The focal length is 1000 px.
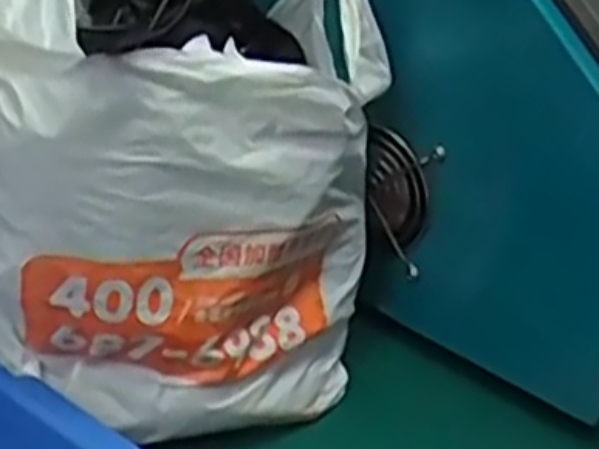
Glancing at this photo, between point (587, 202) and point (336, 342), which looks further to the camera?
point (336, 342)

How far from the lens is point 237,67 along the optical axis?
448 millimetres

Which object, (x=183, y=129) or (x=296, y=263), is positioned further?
(x=296, y=263)

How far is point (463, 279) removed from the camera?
0.594 meters

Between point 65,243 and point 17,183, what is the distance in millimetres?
33

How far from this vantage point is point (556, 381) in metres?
0.577

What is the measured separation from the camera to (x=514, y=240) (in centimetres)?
56.6

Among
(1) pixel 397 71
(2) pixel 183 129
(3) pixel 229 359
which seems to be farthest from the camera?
(1) pixel 397 71

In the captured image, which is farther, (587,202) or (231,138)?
(587,202)

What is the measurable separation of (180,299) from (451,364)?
0.697 feet

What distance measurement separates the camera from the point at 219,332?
48.5 cm

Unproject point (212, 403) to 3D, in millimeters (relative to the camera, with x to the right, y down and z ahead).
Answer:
(-44, 91, 511)

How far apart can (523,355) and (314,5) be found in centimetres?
23.6

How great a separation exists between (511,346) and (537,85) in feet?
0.521

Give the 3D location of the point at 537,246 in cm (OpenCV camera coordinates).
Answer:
(13.3, 1.3, 55.7)

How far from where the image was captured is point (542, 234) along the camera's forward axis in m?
0.551

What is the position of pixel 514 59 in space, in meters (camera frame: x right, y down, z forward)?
(0.113, -0.087, 0.524)

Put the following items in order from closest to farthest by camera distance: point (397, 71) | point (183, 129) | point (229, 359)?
1. point (183, 129)
2. point (229, 359)
3. point (397, 71)

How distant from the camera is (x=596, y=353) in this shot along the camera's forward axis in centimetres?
55.7

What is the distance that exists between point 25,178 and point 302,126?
0.432ft

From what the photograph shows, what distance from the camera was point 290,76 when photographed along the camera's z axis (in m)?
0.462

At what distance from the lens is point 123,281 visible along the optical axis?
452 mm

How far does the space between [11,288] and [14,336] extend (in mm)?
33
